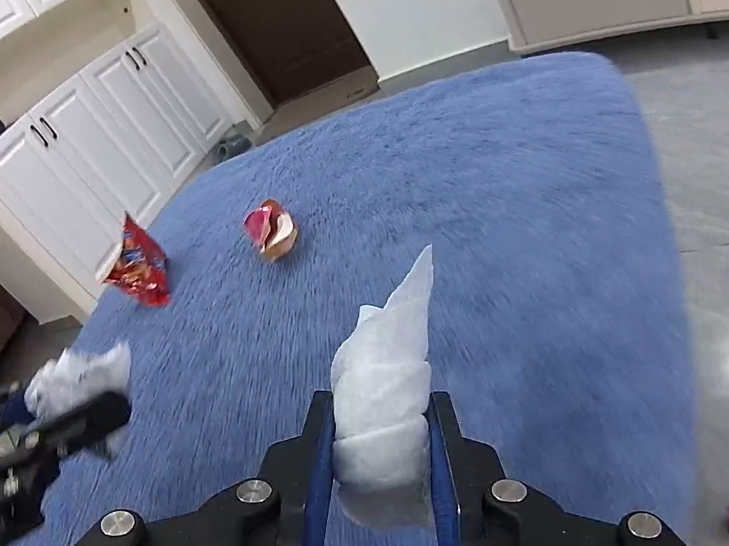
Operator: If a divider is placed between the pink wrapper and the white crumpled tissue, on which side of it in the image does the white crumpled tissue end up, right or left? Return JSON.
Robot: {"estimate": "right"}
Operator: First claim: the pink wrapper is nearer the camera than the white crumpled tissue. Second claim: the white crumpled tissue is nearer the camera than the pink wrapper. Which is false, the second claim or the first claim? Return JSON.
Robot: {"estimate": "the first claim"}
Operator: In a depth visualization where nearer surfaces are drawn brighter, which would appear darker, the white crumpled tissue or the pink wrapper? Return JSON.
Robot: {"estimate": "the pink wrapper"}
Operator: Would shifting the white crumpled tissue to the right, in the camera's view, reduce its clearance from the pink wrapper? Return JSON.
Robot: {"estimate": "no"}
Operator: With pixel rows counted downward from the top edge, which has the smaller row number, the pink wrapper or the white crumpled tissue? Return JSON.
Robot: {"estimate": "the pink wrapper"}
